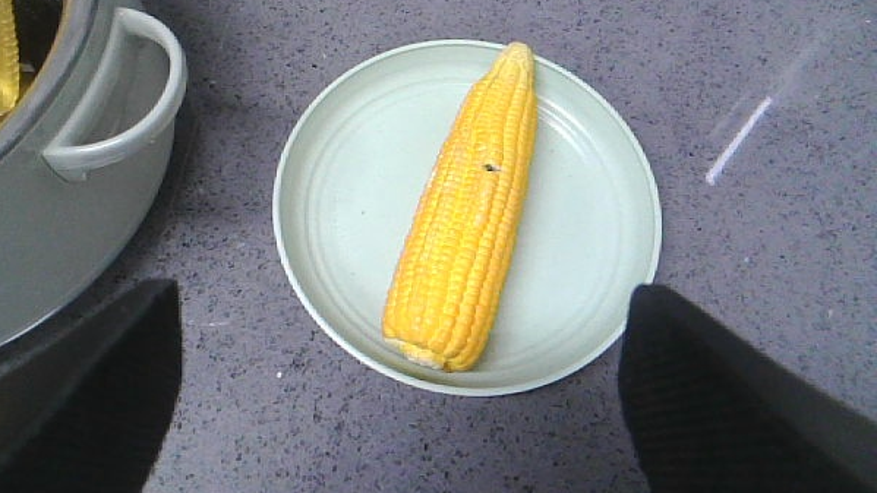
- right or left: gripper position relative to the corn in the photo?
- left
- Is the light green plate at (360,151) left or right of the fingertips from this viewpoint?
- left
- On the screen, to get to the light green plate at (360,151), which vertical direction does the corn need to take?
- up
